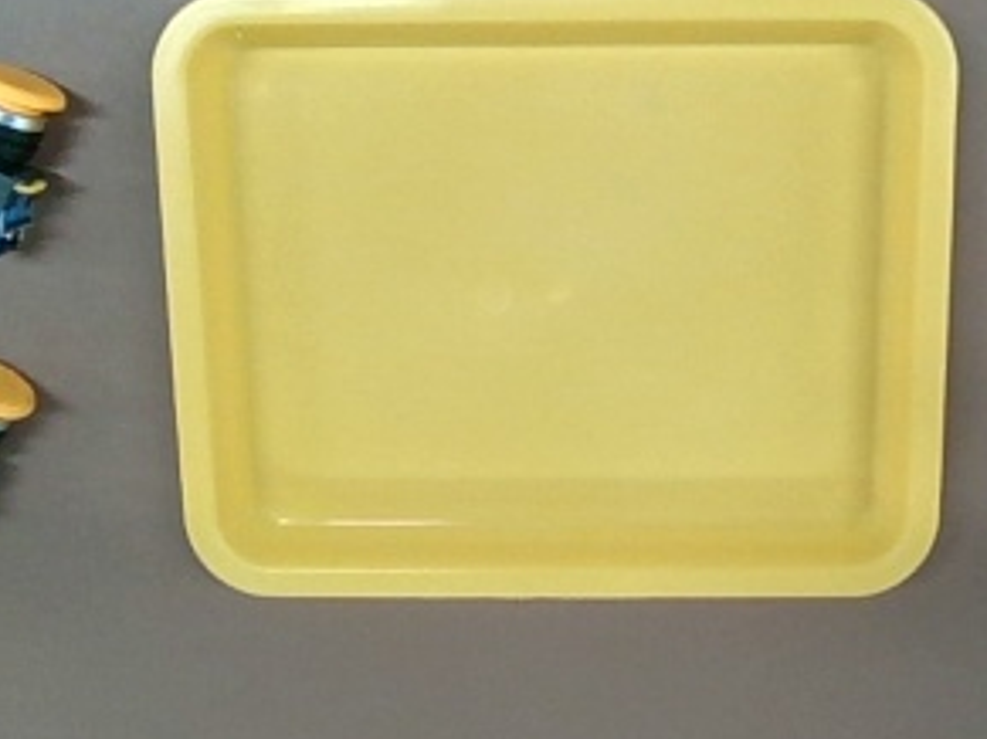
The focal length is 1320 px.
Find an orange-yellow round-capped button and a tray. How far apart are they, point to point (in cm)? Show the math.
Orange-yellow round-capped button: at (22, 93), depth ~ 55.4 cm
Tray: at (557, 279), depth ~ 59.2 cm
Offset in the image plane ~ 23.9 cm
Depth offset = 59.2 - 55.4 = 3.8 cm
Total distance = sqrt(offset in the image plane**2 + depth offset**2) = sqrt(23.9**2 + 3.8**2) = 24.2 cm
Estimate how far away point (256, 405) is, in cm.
60.7
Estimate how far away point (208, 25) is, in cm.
54.7
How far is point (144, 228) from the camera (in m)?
0.590
